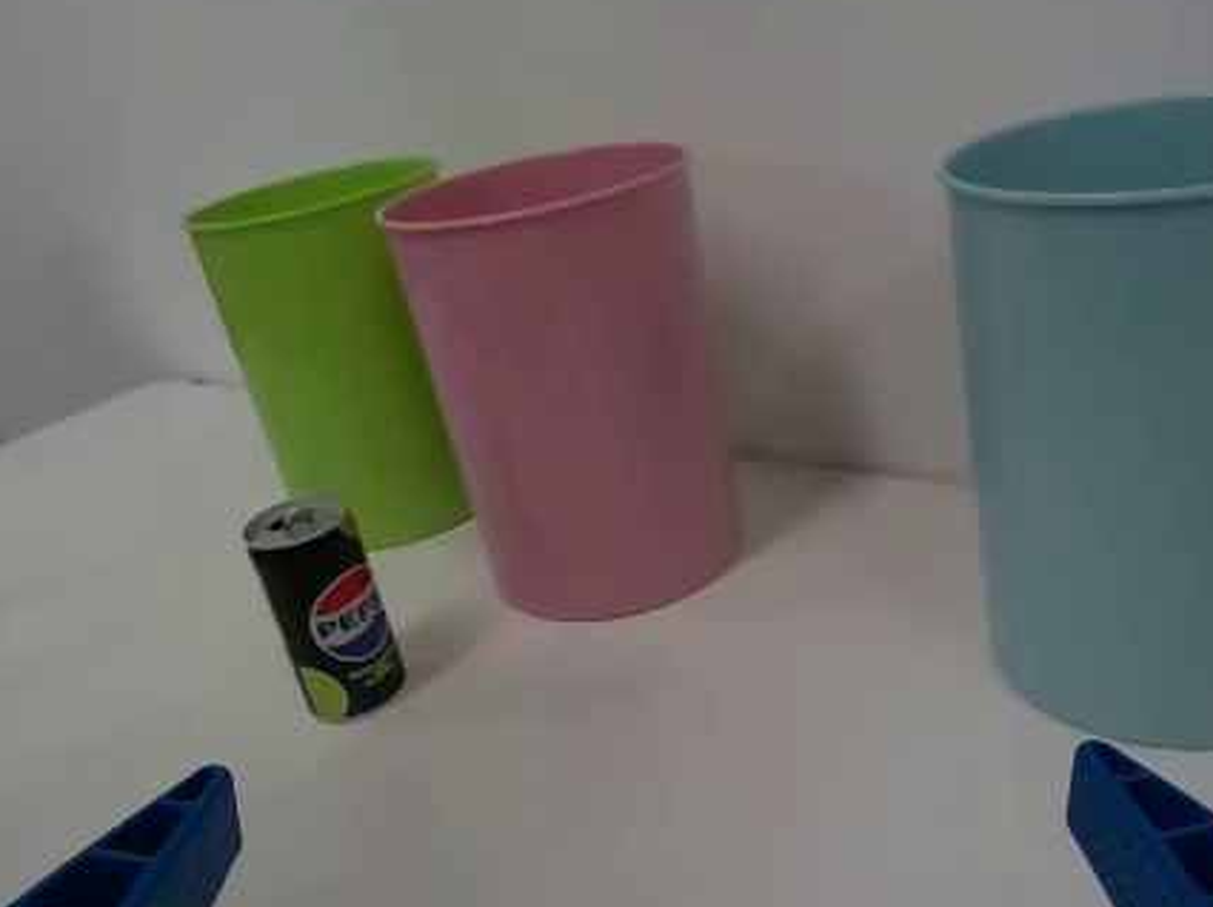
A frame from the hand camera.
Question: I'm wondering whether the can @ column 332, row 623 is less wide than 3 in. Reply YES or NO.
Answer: YES.

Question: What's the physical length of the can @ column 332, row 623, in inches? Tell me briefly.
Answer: At full length, the can @ column 332, row 623 measures close to 4.4 in.

